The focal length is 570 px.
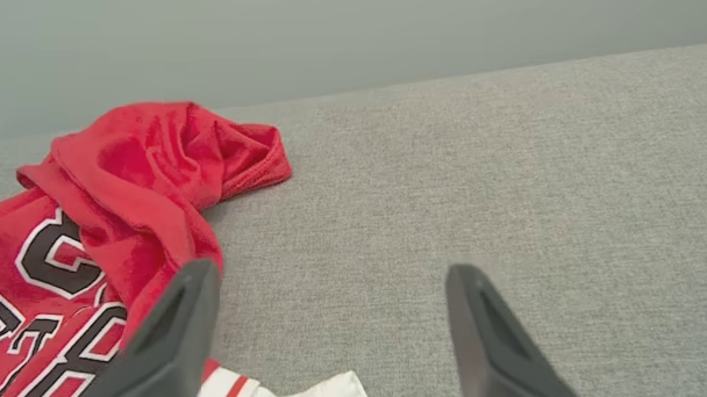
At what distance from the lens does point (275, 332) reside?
0.827 feet

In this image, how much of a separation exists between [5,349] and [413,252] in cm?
20.5

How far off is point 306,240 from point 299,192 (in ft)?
0.149

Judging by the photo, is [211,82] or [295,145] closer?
[295,145]

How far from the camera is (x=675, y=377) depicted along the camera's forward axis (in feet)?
0.702

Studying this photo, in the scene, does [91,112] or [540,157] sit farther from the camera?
[91,112]

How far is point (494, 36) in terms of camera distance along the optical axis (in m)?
0.602

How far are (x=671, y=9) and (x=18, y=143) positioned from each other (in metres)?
0.610

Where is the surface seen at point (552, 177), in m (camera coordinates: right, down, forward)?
(0.106, -0.011, 0.314)

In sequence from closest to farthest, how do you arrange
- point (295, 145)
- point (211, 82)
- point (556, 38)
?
1. point (295, 145)
2. point (556, 38)
3. point (211, 82)

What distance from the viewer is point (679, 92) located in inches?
14.69

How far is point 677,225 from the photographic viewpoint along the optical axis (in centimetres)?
27.4

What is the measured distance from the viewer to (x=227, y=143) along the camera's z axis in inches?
13.14

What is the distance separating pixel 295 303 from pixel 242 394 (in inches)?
2.49

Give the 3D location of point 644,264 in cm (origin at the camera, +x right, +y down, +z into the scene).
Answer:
(12.7, 2.9, 25.7)

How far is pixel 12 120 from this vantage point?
0.754 m

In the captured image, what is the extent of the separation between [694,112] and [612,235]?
131 mm

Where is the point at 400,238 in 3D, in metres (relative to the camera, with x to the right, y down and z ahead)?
(0.023, 0.021, 0.290)

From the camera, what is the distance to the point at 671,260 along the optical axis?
25.8 centimetres

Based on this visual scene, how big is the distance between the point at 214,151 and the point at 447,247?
0.145m

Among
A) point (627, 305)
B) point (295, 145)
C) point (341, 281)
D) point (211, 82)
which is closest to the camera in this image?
point (627, 305)

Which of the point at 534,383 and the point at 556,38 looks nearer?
the point at 534,383

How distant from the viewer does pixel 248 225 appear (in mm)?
314
